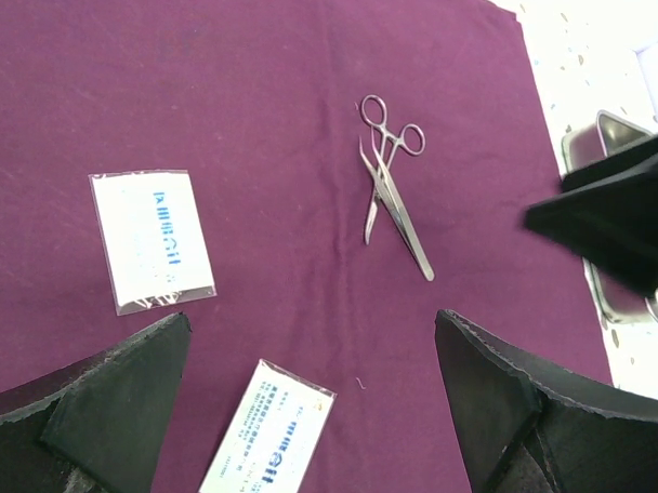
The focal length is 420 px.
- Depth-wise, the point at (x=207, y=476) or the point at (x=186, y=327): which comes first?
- the point at (x=186, y=327)
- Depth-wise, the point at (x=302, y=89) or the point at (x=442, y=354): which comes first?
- the point at (x=442, y=354)
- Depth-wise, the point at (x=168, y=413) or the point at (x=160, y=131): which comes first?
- the point at (x=168, y=413)
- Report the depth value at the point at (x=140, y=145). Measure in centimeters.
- 22.6 cm
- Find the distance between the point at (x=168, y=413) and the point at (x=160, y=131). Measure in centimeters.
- 16.2 cm
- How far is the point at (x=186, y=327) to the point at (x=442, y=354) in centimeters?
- 8.9 cm
